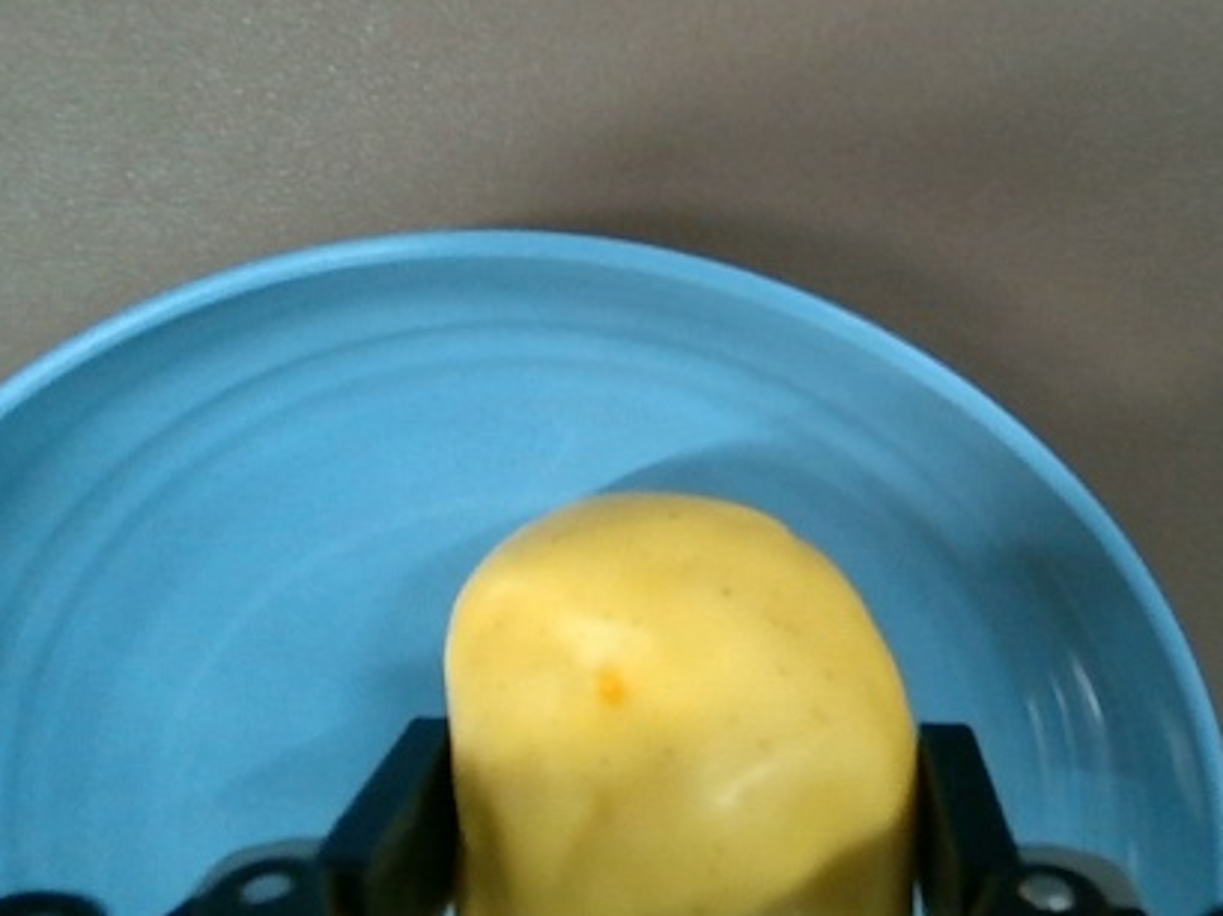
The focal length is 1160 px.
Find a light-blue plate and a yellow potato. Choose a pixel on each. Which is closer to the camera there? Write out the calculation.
Light-blue plate: at (171, 532), depth ≈ 15.9 cm
Yellow potato: at (678, 726), depth ≈ 12.9 cm
Compare the depths: 12.9 < 15.9
Closer: yellow potato
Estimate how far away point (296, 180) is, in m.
0.157
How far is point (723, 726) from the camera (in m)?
0.129
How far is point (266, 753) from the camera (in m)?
0.169
